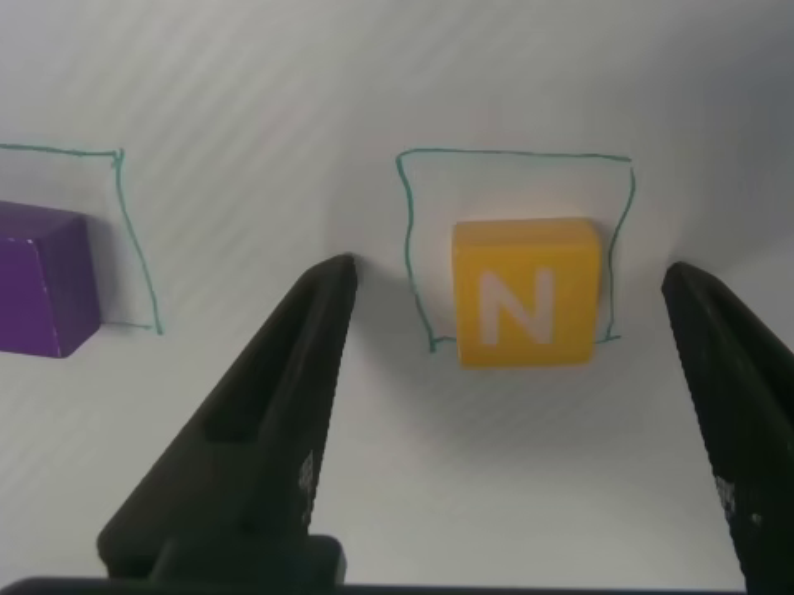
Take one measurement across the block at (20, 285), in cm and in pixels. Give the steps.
Real size: about 3.2 cm
Endpoints: (20, 205), (20, 352)
Size in pixels = 352 - 205 = 147 px
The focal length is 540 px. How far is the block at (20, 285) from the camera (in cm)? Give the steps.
Depth = focal length * real size / size in pixels = 540 * 3.2 / 147 = 11.8 cm
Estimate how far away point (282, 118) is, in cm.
10.8
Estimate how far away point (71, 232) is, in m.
0.113
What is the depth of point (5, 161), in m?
0.111
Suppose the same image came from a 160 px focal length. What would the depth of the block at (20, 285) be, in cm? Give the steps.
Depth = focal length * real size / size in pixels = 160 * 3.2 / 147 = 3.5 cm
